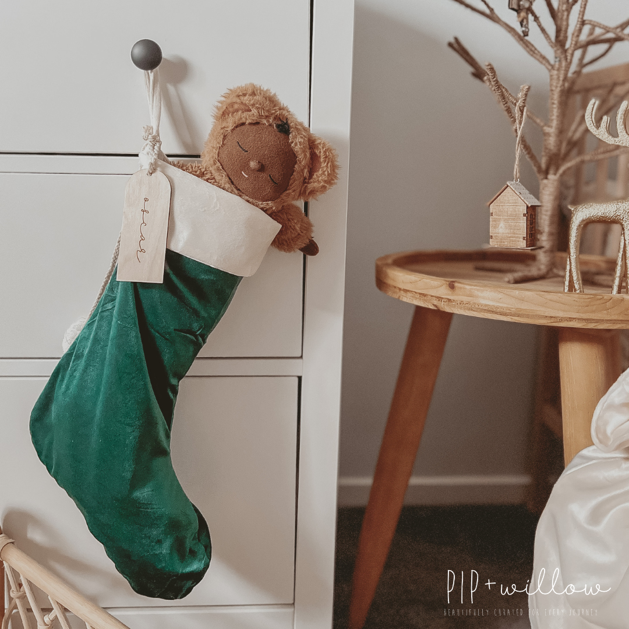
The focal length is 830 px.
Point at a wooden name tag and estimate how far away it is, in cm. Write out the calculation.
Pixel: (144, 229)
Endpoints: (139, 281), (150, 175)
Size in the image = √((150 − 139)² + (281 − 175)²) = 107 px
True size ≈ 10.9 cm
Depth = focal length × true size / size in the image = 830 × 10.9 / 107 = 84.6 cm
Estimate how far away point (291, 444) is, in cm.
96.9
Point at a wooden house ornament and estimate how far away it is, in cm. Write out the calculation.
Pixel: (513, 217)
Endpoints: (512, 247), (514, 181)
Size in the image = √((514 − 512)² + (247 − 181)²) = 66 px
True size ≈ 7.8 cm
Depth = focal length × true size / size in the image = 830 × 7.8 / 66 = 98.1 cm
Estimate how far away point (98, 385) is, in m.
0.87
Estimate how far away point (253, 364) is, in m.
0.95
